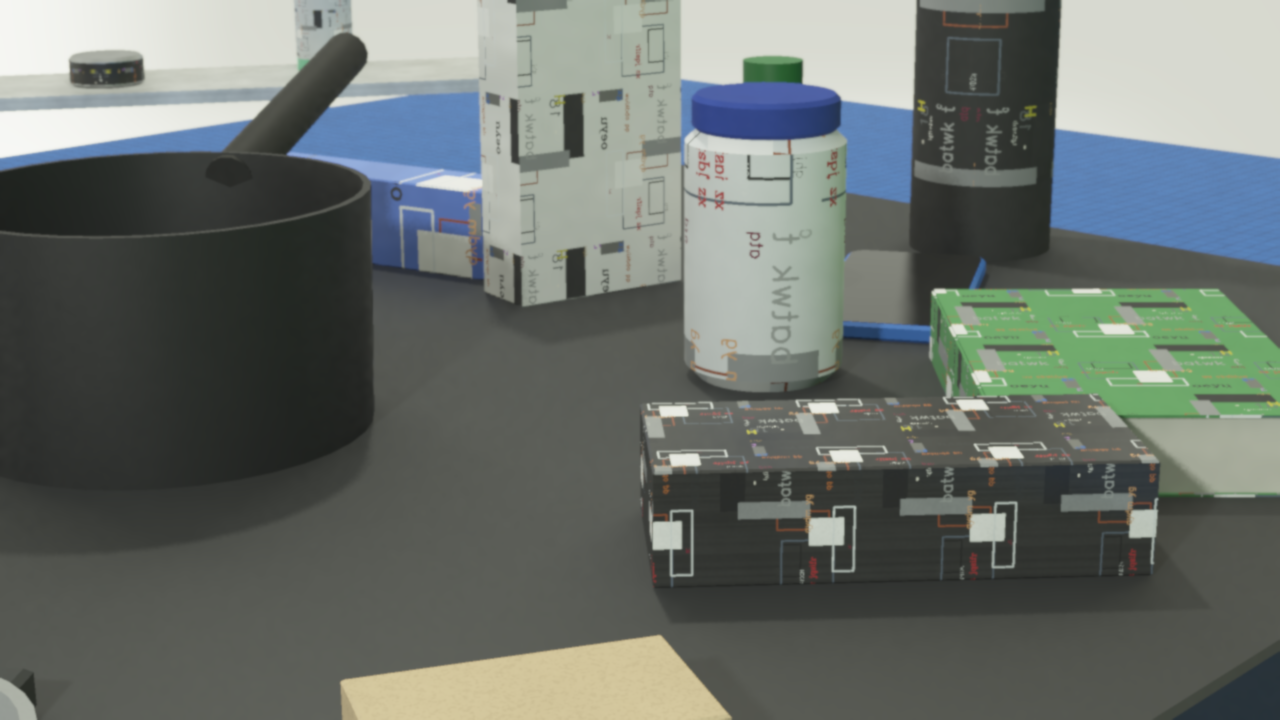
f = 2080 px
Does the camera see the book at (1137, 365) from a shorter distance than the box at (894, 490)? No
Does the camera see the jar at (764, 235) from a shorter distance than the phone at (900, 291)? Yes
Does the camera see pixel (535, 227) from a shorter distance than pixel (384, 83)? Yes
Does the camera see pixel (657, 467) from a shorter distance than pixel (315, 38)? Yes
Does the camera see pixel (118, 202) from a shorter distance than pixel (0, 389)? No
